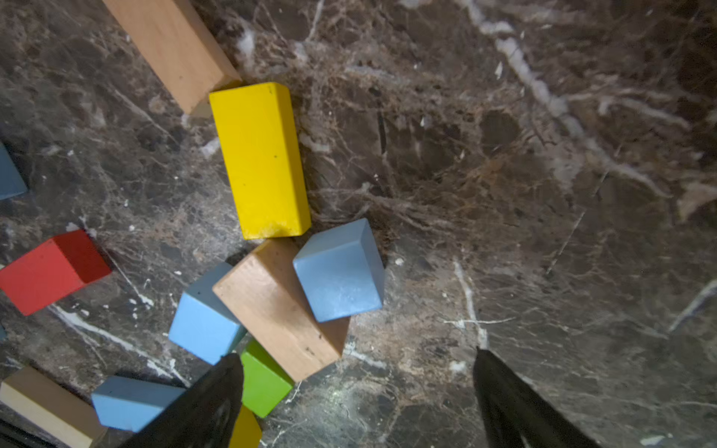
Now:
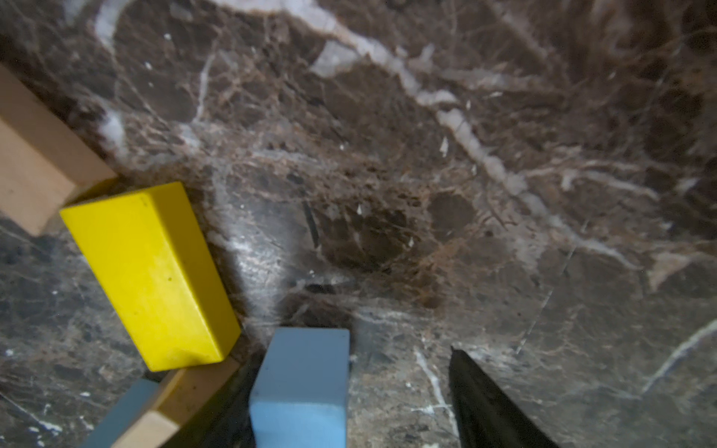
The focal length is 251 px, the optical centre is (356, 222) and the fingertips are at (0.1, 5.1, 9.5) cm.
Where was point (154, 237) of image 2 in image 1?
[270, 120]
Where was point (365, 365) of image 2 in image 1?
[408, 270]
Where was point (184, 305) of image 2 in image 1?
[281, 182]
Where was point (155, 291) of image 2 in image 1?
[262, 166]
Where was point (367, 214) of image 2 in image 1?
[428, 126]
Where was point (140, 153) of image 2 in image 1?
[262, 64]
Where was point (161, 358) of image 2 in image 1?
[255, 227]
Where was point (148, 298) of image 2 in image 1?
[256, 172]
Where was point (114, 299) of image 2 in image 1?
[230, 172]
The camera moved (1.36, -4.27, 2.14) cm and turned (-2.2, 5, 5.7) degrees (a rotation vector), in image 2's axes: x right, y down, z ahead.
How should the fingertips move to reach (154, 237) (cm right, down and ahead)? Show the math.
In image 1: (270, 120)
Lens distortion: small, but non-square pixels can throw off triangulation
Estimated depth ≈ 7.5 cm
Right of the camera = (x - centre x) · depth / focal length = (154 - 356) · 7.5 / 251 = -6.0 cm
Down from the camera = (y - centre y) · depth / focal length = (237 - 222) · 7.5 / 251 = 0.4 cm
Offset = (right, down, depth) - fingertips = (-6.0, 0.4, 7.5) - (0.1, 5.1, 9.5) = (-6.1, -4.7, -2.0) cm
Would the fingertips close on that exact spot? no
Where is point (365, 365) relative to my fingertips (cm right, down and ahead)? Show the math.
In image 1: (408, 270)
Lens distortion: small
Without the rotation = (408, 270) rotated by (2.2, -5, -5.7) degrees = (389, 255)
Parallax in y = 255 - 365 = -110 px
Pixels from centre = 255 - 222 = 33 px
Depth = (focal length · move down - pixels from centre · move ahead) / parallax = (251 · (-4.27) - 33 · 2.14) / (-110) = (-1071.77 - 70.62) / (-110) = -1142.39 / (-110) = 10.4 cm
Right of the camera ≈ 0.3 cm
Down from the camera ≈ 5.5 cm
Offset = (right, down, depth) - fingertips = (0.3, 5.5, 10.4) - (0.1, 5.1, 9.5) = (0.2, 0.4, 0.9) cm
Would the fingertips close on that exact spot? maybe
